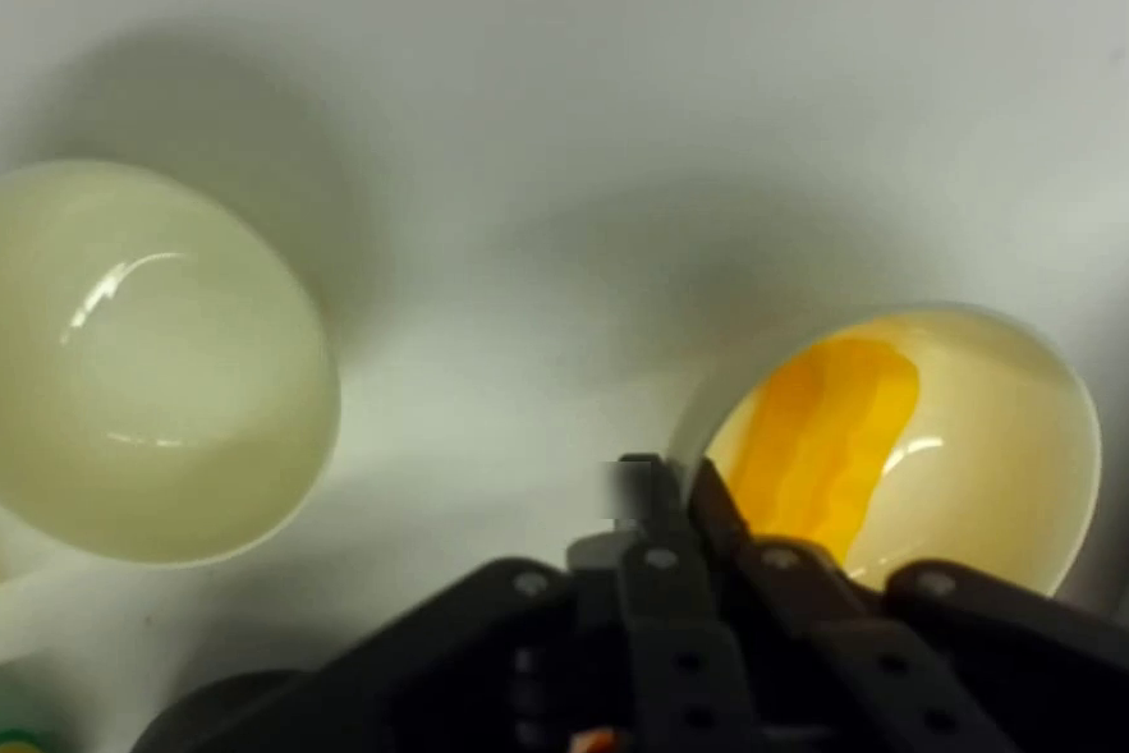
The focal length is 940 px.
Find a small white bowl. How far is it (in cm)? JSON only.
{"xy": [123, 368], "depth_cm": 21.5}
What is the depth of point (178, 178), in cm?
19.5
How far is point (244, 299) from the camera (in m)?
0.206
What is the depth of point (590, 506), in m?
0.222
